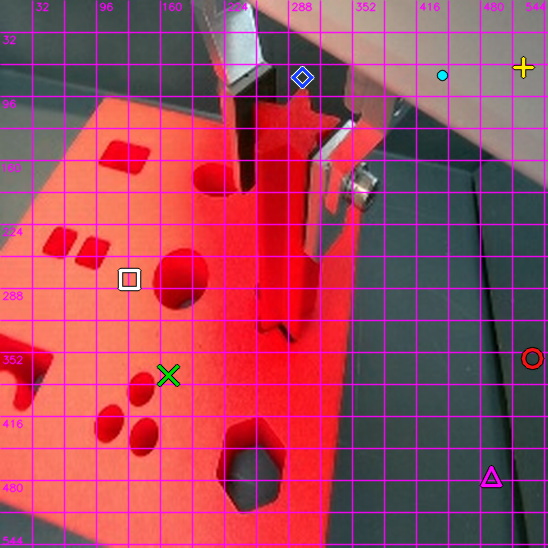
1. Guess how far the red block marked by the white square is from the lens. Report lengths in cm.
21.3 cm
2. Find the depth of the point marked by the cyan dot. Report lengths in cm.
6.7 cm
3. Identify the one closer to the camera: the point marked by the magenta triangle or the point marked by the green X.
the point marked by the green X
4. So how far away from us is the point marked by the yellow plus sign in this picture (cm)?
5.9 cm
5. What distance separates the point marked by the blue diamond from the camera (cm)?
31.7 cm
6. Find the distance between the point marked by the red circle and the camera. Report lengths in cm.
22.7 cm
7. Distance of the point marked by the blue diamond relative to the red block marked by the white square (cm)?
21.5 cm
